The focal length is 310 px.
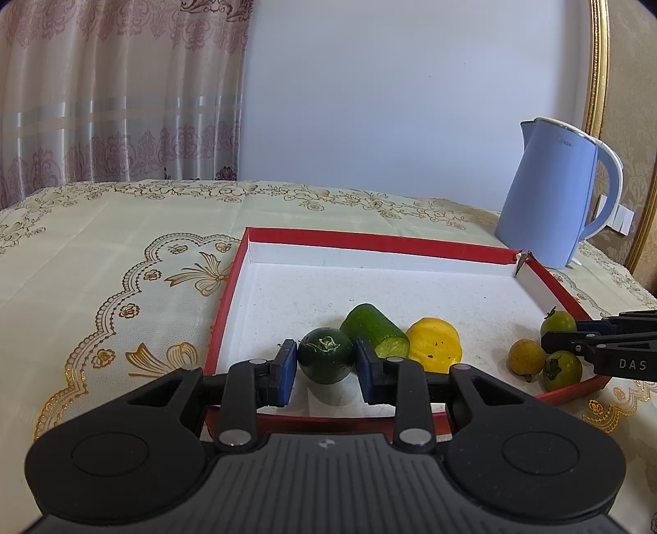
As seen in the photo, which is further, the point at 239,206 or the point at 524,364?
the point at 239,206

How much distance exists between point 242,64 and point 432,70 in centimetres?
71.9

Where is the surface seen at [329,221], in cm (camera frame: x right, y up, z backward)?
(0.4, 6.8, -40.2)

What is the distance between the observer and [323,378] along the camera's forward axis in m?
0.15

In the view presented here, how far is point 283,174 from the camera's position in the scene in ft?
3.88

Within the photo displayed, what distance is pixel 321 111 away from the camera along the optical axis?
102.3 cm

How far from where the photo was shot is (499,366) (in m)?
0.20

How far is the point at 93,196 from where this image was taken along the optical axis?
0.38 m

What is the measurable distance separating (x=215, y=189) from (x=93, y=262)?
0.828ft

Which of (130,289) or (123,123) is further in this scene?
(123,123)

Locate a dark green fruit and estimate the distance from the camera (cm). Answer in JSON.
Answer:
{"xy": [326, 354], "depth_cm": 14.2}

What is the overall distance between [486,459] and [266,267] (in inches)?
9.89

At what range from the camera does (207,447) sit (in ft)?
0.18

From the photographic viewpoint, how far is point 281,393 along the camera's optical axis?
4.03 inches

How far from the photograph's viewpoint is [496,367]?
201mm

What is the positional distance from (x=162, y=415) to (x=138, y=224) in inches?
13.38

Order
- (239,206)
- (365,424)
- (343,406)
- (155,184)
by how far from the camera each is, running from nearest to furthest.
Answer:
(365,424)
(343,406)
(239,206)
(155,184)

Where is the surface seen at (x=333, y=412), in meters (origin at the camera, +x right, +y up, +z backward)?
(0.004, -0.077, -0.159)
